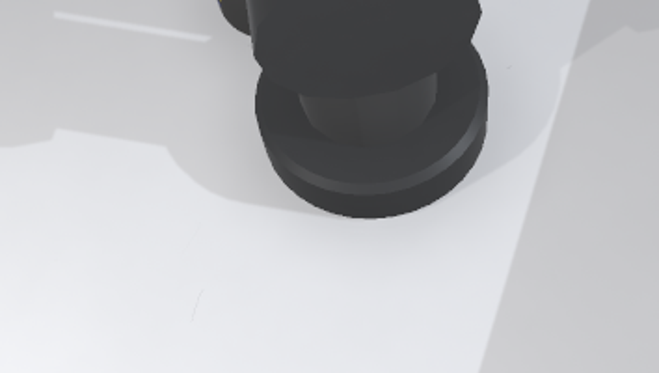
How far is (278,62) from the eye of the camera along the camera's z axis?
16.91 inches

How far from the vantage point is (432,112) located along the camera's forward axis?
536 millimetres

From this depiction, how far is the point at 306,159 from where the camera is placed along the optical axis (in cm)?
53.1

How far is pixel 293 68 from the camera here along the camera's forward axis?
0.435 metres

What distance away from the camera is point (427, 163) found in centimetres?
52.3

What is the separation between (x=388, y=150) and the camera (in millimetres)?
529

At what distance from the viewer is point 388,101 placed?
1.630 ft
